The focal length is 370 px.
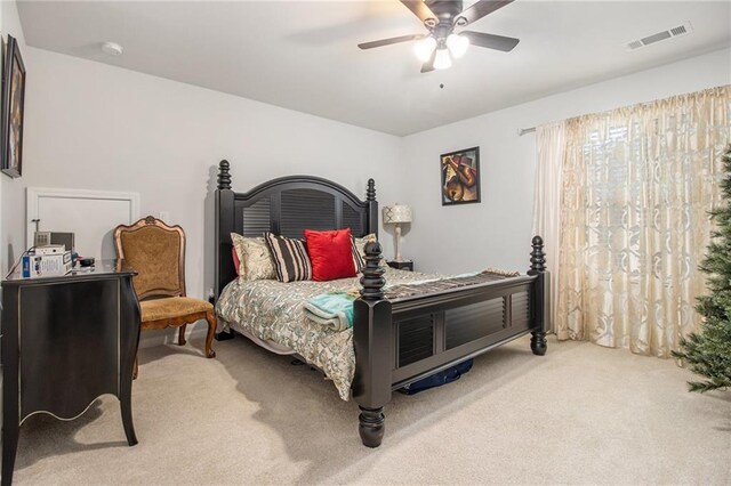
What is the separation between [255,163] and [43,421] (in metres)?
2.77

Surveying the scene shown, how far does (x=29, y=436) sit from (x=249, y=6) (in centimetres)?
273

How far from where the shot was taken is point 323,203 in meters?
4.37

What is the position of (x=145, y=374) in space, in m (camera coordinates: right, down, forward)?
(-1.64, 0.99, 2.74)

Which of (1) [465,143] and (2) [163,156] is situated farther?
(1) [465,143]

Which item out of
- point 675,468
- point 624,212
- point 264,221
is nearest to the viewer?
point 675,468

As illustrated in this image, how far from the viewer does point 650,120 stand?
3154 mm

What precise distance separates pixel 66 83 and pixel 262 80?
1.55m

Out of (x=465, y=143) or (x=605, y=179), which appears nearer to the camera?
(x=605, y=179)

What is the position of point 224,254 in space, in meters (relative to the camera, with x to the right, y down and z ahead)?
(-1.39, 0.12, 3.60)

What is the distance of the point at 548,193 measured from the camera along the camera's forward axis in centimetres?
379

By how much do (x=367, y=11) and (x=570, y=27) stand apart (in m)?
1.44

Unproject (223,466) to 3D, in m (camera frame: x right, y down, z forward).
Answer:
(-0.65, 1.02, 1.67)

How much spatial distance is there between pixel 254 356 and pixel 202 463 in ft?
4.87

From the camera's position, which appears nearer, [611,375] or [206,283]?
[611,375]

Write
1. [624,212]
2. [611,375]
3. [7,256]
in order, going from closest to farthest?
[7,256], [611,375], [624,212]

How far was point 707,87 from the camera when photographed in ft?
9.64

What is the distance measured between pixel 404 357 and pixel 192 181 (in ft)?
9.07

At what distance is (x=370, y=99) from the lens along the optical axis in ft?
13.0

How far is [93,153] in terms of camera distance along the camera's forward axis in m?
3.09

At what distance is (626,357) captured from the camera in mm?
3104

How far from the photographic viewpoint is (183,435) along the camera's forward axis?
1.93 meters

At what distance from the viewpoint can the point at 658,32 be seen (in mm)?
2627
